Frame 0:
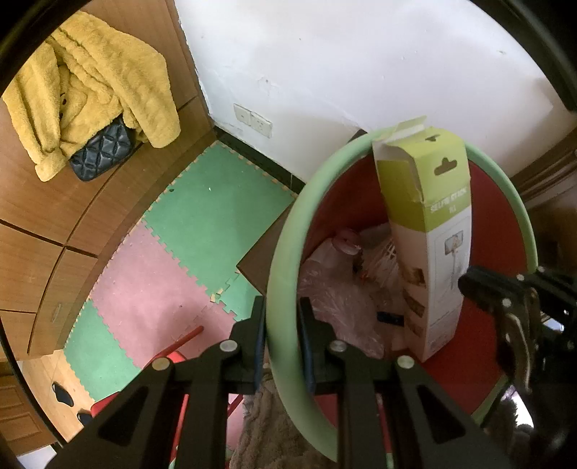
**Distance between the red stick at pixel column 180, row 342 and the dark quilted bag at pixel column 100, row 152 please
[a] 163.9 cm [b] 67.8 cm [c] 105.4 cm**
[b]

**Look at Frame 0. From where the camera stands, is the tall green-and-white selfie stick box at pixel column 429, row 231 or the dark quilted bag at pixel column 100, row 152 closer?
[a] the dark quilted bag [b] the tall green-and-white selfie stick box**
[b]

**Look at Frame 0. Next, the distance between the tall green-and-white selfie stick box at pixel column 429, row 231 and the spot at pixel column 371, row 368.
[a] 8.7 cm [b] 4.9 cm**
[a]

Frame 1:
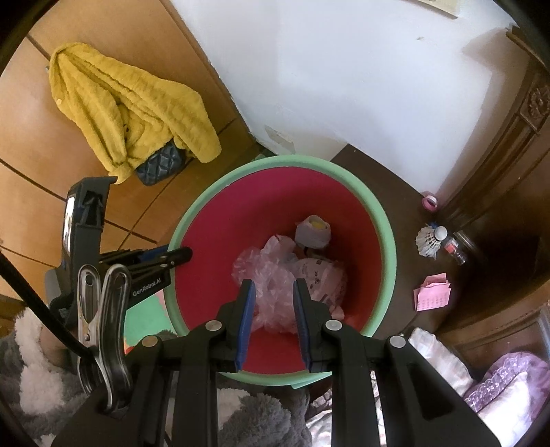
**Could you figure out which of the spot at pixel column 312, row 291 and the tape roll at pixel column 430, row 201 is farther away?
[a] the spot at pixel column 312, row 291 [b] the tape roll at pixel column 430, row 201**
[b]

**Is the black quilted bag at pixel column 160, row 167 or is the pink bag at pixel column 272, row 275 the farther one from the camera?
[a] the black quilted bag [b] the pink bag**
[a]

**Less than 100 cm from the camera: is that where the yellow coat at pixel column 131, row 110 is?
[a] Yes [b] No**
[a]

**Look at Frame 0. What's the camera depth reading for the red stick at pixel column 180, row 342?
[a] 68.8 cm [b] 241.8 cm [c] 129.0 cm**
[a]

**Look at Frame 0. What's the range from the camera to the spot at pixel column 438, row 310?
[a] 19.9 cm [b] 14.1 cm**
[b]

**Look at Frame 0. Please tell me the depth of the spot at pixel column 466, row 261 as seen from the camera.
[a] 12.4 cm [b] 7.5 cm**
[a]

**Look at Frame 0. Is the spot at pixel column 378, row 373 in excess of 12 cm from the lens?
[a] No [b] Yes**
[a]

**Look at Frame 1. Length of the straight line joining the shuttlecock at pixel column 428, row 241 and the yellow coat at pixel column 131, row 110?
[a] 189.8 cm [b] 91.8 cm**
[b]

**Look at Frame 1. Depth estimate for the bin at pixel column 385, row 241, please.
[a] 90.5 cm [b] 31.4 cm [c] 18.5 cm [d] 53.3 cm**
[c]

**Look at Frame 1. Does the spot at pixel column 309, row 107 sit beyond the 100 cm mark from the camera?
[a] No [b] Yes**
[a]

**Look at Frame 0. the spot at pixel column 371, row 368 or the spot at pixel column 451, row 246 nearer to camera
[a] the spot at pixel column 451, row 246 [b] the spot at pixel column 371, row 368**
[b]

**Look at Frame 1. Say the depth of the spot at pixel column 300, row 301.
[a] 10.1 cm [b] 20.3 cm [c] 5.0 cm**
[a]

